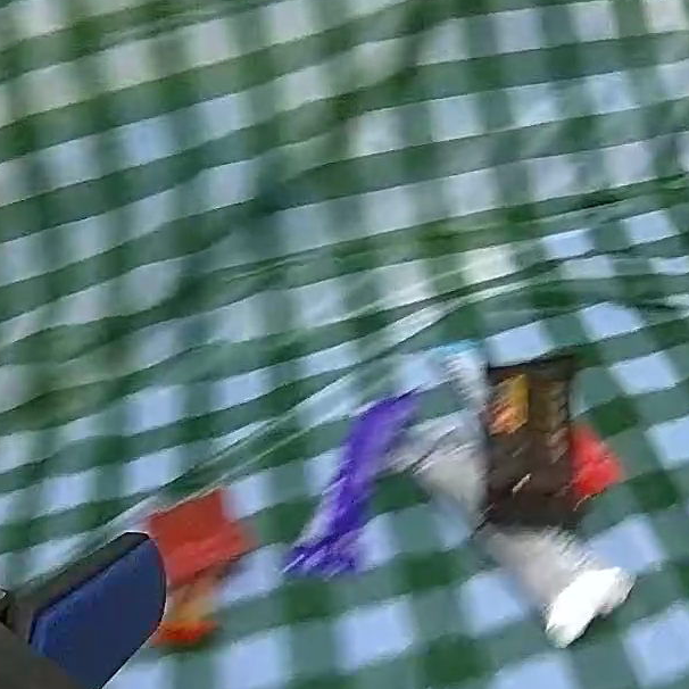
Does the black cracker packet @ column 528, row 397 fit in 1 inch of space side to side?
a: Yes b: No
b
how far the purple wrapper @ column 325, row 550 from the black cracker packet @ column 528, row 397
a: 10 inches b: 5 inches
b
